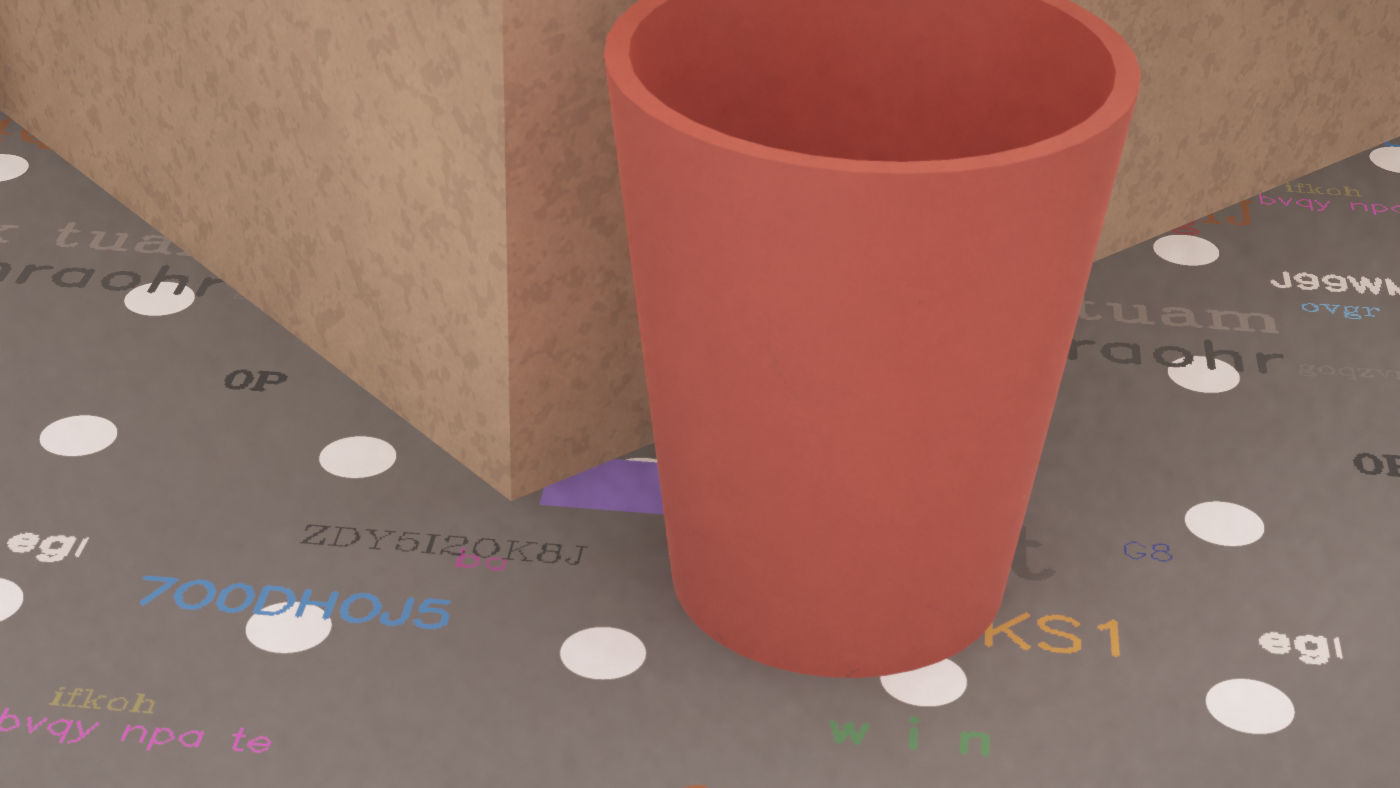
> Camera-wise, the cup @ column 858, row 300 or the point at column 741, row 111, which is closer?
the cup @ column 858, row 300
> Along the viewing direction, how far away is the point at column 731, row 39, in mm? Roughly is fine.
330 mm
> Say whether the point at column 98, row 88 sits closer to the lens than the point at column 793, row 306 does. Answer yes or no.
no
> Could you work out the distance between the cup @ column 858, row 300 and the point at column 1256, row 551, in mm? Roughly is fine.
96 mm
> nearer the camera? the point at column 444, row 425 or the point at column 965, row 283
the point at column 965, row 283
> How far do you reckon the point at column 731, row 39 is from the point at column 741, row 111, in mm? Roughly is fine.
10 mm
